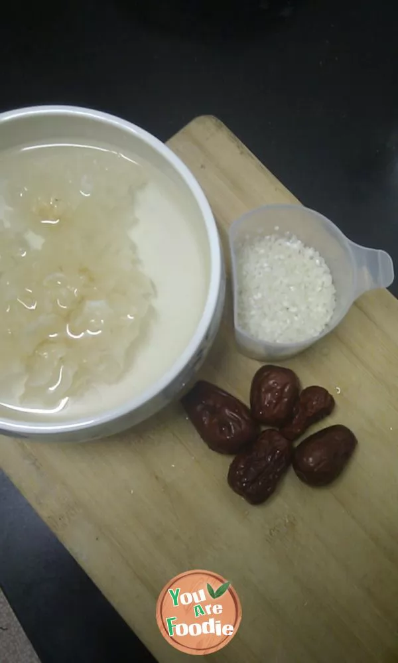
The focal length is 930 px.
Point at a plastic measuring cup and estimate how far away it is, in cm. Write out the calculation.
Position in the image: (335, 255)
Opposite edges: (233, 286), (385, 251)
Size in the image = √((385 - 233)² + (286 - 251)²) = 156 px
Real size ≈ 8.0 cm
Distance = focal length × real size / size in the image = 930 × 8.0 / 156 = 47.7 cm
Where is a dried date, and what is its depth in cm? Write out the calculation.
Position in the image: (261, 466)
Opposite edges: (241, 495), (282, 436)
Size in the image = √((282 - 241)² + (495 - 436)²) = 72 px
Real size ≈ 3.5 cm
Distance = focal length × real size / size in the image = 930 × 3.5 / 72 = 45.2 cm
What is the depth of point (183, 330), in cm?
41.4
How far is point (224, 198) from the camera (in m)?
0.489
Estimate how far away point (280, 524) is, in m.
0.457
